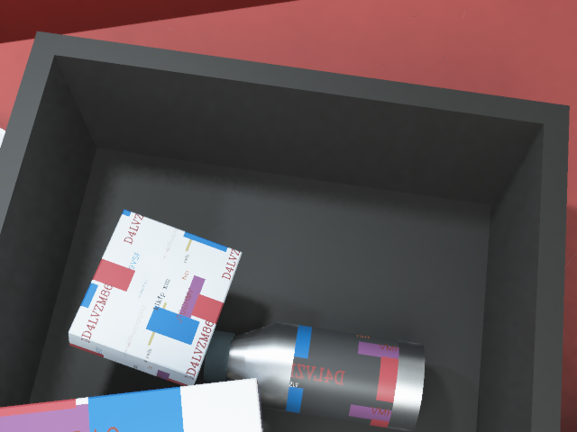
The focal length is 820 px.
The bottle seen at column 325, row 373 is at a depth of 45.9 centimeters.
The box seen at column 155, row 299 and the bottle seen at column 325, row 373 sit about 10.3 centimeters from each other.
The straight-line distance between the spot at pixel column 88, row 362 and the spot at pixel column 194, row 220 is 11.3 centimeters.
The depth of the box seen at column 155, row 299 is 45.3 centimeters.
